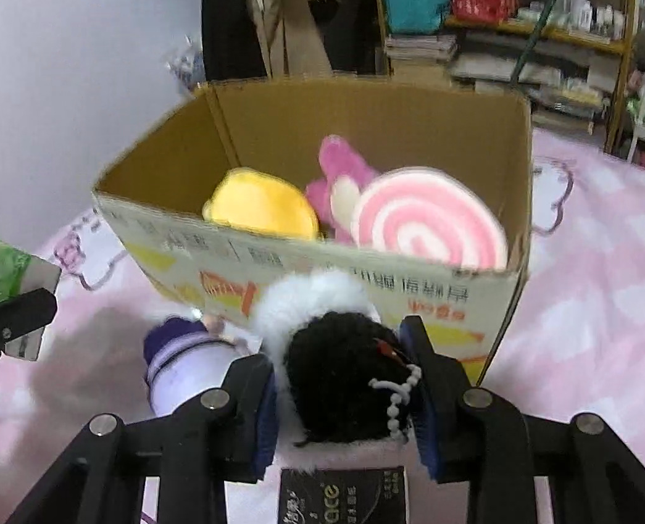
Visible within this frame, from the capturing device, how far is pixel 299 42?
970mm

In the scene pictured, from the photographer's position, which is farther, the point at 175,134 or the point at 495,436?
the point at 175,134

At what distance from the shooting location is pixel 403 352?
100mm

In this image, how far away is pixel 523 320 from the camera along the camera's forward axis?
0.712 ft

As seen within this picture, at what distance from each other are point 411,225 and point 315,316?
0.247 feet

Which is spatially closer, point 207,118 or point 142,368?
point 142,368

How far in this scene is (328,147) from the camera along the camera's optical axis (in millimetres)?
264

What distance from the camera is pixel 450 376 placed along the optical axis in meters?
0.086

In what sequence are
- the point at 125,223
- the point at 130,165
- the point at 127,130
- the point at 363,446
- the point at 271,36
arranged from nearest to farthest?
the point at 363,446 → the point at 125,223 → the point at 130,165 → the point at 271,36 → the point at 127,130

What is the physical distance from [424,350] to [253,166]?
0.900 ft

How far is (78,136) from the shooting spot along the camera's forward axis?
3.106ft

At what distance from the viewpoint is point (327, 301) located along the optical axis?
10.9 centimetres

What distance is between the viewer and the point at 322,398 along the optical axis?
93 millimetres

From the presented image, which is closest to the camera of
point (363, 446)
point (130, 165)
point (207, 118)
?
point (363, 446)

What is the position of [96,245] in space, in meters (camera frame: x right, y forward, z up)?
(-0.247, 0.363, 0.013)

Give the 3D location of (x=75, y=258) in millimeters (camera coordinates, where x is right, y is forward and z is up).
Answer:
(-275, 360, -2)

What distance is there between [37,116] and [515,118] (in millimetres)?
1184

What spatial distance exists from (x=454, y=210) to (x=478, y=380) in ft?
0.313

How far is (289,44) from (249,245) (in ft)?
3.389

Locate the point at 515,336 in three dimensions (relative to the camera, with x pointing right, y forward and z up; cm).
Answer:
(11.8, 21.2, -4.8)

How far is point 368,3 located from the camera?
38.31 inches

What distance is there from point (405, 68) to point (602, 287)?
3.035 ft

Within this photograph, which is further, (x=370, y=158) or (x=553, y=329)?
(x=370, y=158)
